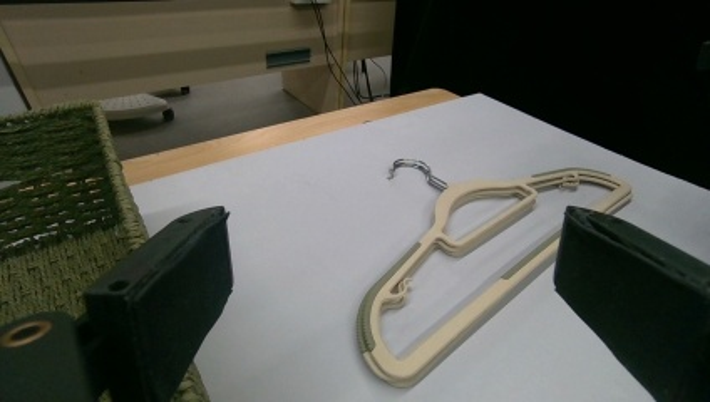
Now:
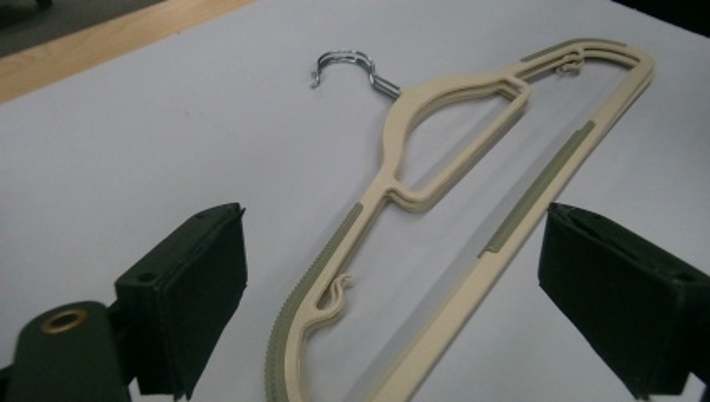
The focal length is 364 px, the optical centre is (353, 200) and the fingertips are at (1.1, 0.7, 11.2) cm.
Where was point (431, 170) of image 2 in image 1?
[466, 233]
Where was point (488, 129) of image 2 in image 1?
[506, 212]
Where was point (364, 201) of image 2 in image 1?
[422, 241]
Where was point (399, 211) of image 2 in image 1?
[443, 255]
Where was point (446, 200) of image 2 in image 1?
[475, 252]
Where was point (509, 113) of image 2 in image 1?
[522, 204]
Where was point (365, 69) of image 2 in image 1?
[424, 172]
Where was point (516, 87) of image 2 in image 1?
[527, 192]
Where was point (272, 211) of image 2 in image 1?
[356, 245]
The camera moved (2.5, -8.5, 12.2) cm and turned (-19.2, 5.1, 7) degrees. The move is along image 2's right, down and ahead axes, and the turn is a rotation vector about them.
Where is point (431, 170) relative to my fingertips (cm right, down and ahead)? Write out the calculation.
Same point in image 1: (466, 233)
Lens distortion: small
Without the rotation = (466, 233) rotated by (19.2, -5.1, -7) degrees = (430, 98)
Parallax in y = 98 − 170 = -72 px
Pixels from centre = 98 − 200 = -102 px
Depth = (focal length × move down − pixels from centre × move ahead) / parallax = (364 × (-8.5) − (-102) × 12.2) / (-72) = (-3094 − (-1244.4)) / (-72) = -1849.6 / (-72) = 25.7 cm
Right of the camera = (x − centre x) × depth / focal length = (431 − 353) × 25.7 / 364 = 5.5 cm
Down from the camera = (y − centre y) × depth / focal length = (170 − 200) × 25.7 / 364 = -2.1 cm
Offset = (right, down, depth) − fingertips = (5.5, -2.1, 25.7) − (1.1, 0.7, 11.2) = (4.4, -2.8, 14.5) cm
Between the fingers? no
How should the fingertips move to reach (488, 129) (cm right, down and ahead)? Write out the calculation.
Same point in image 1: (506, 212)
Lens distortion: small
Without the rotation = (506, 212) rotated by (19.2, -5.1, -7) degrees = (469, 71)
Parallax in y = 71 − 129 = -58 px
Pixels from centre = 71 − 200 = -129 px
Depth = (focal length × move down − pixels from centre × move ahead) / parallax = (364 × (-8.5) − (-129) × 12.2) / (-58) = (-3094 − (-1573.8)) / (-58) = -1520.2 / (-58) = 26.2 cm
Right of the camera = (x − centre x) × depth / focal length = (488 − 353) × 26.2 / 364 = 9.7 cm
Down from the camera = (y − centre y) × depth / focal length = (129 − 200) × 26.2 / 364 = -5.1 cm
Offset = (right, down, depth) − fingertips = (9.7, -5.1, 26.2) − (1.1, 0.7, 11.2) = (8.6, -5.8, 15.0) cm
Between the fingers? no
